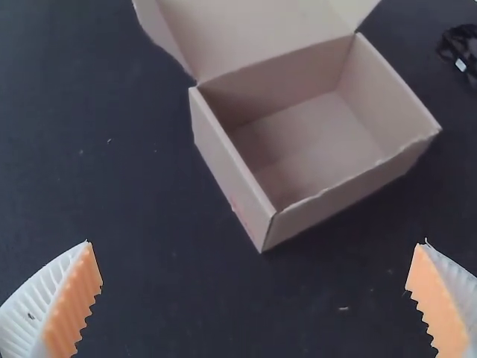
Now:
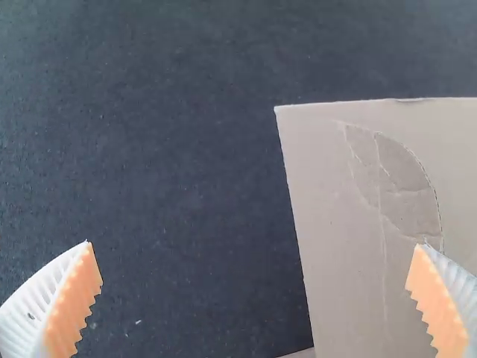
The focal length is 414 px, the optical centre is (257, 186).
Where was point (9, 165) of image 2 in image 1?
[20, 92]
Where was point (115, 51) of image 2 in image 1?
[76, 18]
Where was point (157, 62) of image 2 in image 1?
[103, 15]
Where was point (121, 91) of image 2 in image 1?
[84, 35]
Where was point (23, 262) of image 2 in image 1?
[34, 136]
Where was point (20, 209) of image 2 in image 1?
[30, 110]
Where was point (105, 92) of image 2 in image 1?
[74, 38]
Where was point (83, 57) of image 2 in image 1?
[57, 27]
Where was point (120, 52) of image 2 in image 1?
[79, 18]
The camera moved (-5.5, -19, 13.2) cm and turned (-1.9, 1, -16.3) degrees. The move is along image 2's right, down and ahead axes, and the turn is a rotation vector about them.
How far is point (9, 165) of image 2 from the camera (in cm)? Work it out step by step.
Match in image 1: (20, 92)
Lens distortion: too large to triangulate
Depth by eye ≈ 27.0 cm
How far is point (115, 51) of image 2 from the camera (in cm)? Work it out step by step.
Match in image 1: (76, 18)
Lens distortion: too large to triangulate
Depth by eye ≈ 33.1 cm
